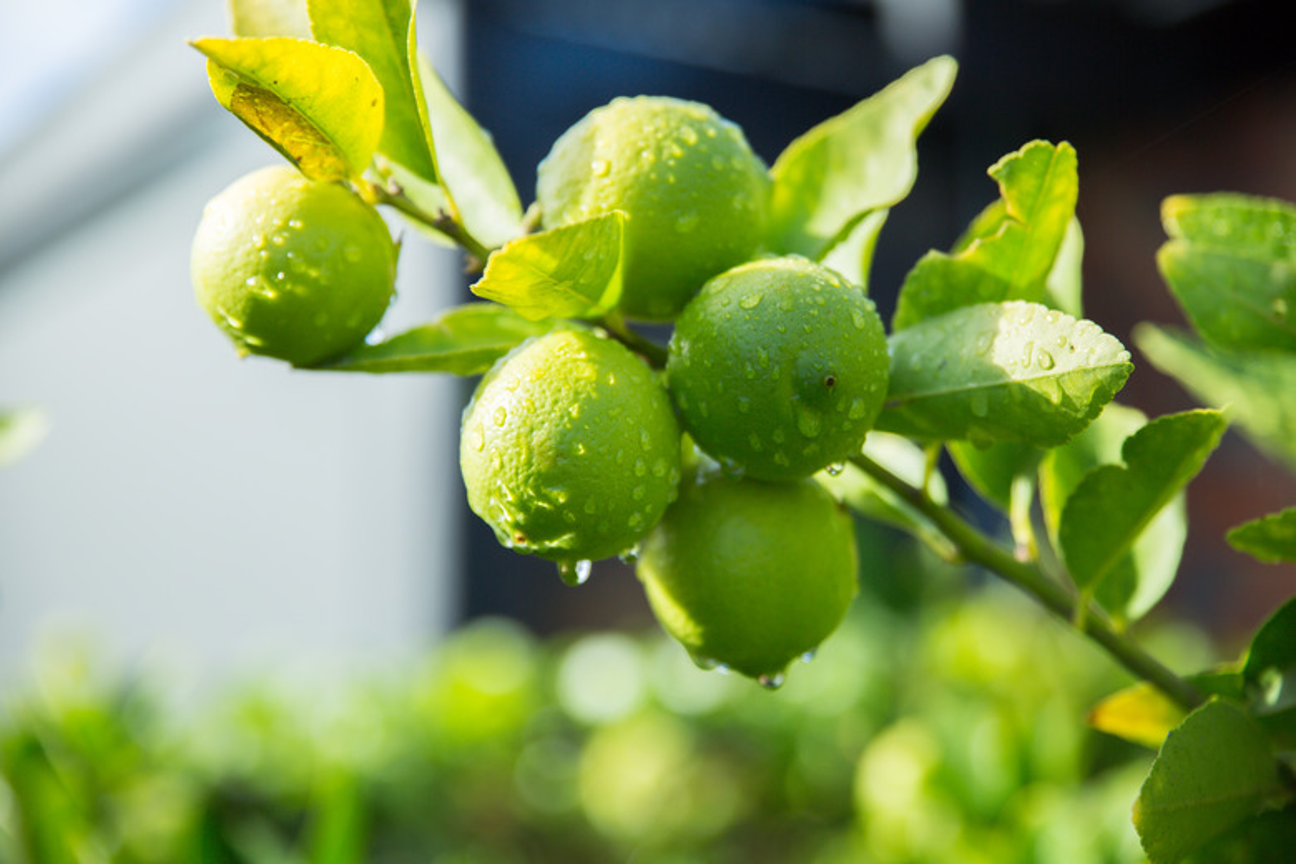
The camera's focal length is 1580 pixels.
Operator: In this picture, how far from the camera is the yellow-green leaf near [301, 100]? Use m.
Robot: 0.322 metres
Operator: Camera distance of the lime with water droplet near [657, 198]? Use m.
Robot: 0.353 metres
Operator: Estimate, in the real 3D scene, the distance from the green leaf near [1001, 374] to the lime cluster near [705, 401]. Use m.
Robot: 0.062 metres
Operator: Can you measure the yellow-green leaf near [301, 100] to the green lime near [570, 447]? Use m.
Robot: 0.089 metres
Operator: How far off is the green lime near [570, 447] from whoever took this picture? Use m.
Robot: 0.320 metres
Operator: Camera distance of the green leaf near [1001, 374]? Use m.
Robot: 0.332 metres
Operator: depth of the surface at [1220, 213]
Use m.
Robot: 0.413 metres
